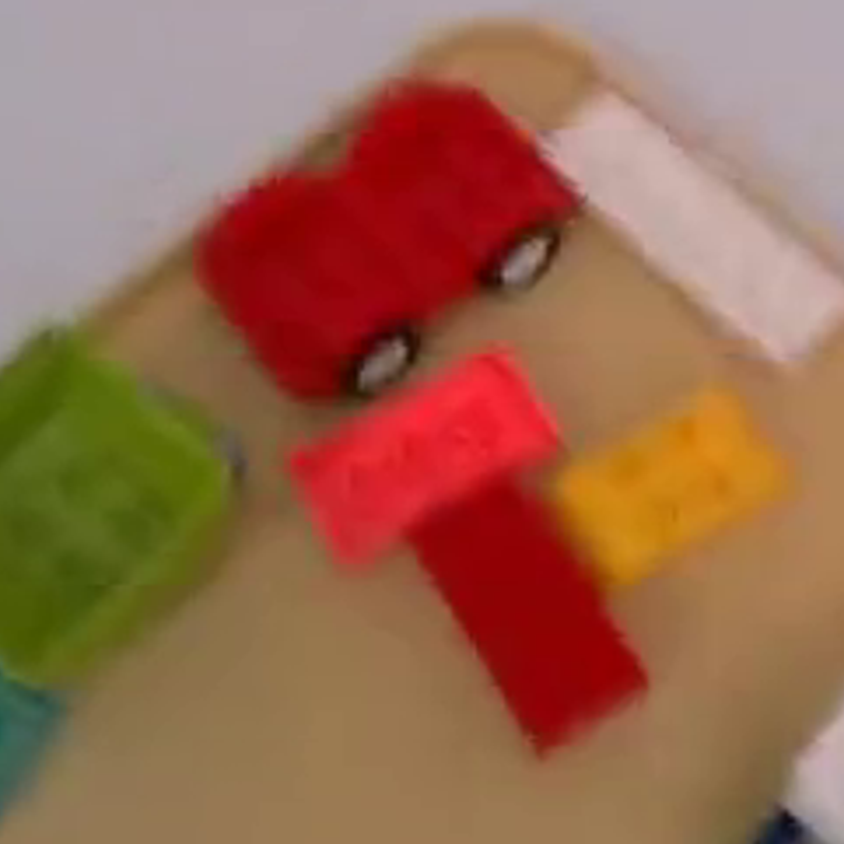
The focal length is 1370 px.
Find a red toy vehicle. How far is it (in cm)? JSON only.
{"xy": [383, 232], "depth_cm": 36.9}
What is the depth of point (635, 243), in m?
0.387
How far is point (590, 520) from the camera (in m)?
0.341
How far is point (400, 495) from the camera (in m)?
0.347
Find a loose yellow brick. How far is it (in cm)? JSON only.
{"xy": [674, 481], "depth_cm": 34.6}
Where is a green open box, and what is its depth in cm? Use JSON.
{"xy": [54, 506], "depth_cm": 33.9}
